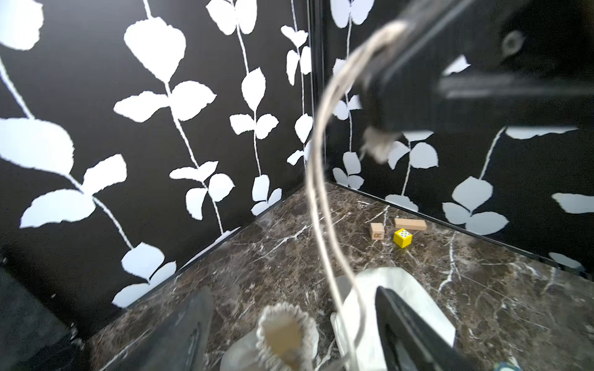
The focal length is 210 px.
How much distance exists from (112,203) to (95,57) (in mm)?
255

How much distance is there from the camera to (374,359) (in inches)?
10.72

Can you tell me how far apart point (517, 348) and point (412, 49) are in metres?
0.53

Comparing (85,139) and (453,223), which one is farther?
(453,223)

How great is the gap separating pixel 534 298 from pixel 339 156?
0.60 m

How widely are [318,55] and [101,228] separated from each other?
74.4cm

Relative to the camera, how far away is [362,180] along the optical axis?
0.81 m

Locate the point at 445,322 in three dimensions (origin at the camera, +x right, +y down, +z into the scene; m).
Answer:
(0.223, 0.194, 0.301)

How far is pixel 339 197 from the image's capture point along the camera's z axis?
73.5 cm

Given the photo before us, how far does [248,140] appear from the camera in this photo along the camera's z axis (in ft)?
2.06

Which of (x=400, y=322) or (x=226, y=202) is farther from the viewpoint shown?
(x=226, y=202)

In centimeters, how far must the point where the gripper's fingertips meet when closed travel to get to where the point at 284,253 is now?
47.9

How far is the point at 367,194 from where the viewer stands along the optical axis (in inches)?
32.17

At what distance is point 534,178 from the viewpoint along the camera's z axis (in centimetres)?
47.5

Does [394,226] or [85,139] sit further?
[394,226]

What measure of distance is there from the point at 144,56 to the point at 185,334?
49.5 cm

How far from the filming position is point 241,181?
25.54 inches

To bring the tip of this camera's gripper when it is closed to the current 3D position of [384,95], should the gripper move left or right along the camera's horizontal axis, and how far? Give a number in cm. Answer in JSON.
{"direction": "right", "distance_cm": 2.2}

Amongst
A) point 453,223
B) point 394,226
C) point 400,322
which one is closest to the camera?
point 400,322

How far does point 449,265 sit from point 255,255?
46.5cm

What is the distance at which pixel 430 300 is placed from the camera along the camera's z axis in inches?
12.50

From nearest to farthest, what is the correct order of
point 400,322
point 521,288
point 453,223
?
point 400,322 → point 521,288 → point 453,223

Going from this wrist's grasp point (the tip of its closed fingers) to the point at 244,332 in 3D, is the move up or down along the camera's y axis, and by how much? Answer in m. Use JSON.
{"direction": "down", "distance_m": 0.226}

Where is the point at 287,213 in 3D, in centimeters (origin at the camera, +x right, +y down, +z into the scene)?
(-1.5, 10.5, 69.2)

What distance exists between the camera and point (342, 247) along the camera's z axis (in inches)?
21.64

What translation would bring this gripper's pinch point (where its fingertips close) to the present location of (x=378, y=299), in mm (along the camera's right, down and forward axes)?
(39, 0, -2)

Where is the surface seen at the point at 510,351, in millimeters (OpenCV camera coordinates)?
(354, 260, 336)
